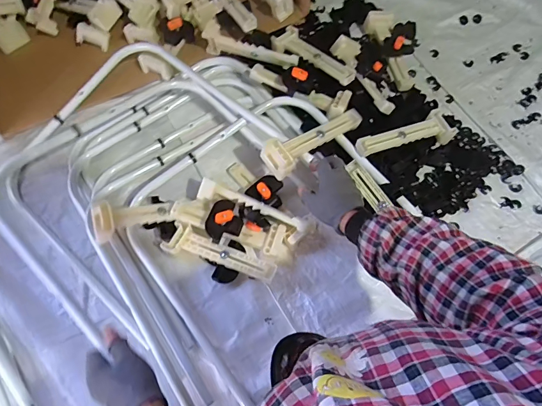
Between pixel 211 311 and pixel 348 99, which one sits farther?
pixel 348 99

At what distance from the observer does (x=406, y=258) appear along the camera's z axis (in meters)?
0.427

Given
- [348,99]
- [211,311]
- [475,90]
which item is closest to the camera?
[211,311]

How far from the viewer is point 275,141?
2.104 ft

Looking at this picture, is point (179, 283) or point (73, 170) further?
point (73, 170)

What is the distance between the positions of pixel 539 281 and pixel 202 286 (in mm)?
496

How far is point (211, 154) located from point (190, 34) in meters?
0.282

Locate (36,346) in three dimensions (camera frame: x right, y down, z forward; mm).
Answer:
(-371, 227, 613)

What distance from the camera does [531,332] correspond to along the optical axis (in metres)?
0.279

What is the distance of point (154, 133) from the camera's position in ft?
2.577

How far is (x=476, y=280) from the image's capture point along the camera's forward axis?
0.365 metres

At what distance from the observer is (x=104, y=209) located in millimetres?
630

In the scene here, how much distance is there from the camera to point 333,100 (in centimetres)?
73.1

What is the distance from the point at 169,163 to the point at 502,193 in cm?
64.4

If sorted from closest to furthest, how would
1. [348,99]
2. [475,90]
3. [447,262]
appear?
[447,262] → [348,99] → [475,90]

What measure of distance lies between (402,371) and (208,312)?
0.457 m

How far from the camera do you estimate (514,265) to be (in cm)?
36.5

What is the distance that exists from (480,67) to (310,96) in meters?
0.404

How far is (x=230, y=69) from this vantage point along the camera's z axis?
81.3 cm

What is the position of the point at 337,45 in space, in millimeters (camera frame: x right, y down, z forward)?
(139, -330, 787)

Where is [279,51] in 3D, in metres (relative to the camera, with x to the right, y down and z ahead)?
(0.019, -0.322, 0.802)

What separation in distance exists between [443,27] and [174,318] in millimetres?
873

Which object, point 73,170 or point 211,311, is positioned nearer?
point 211,311
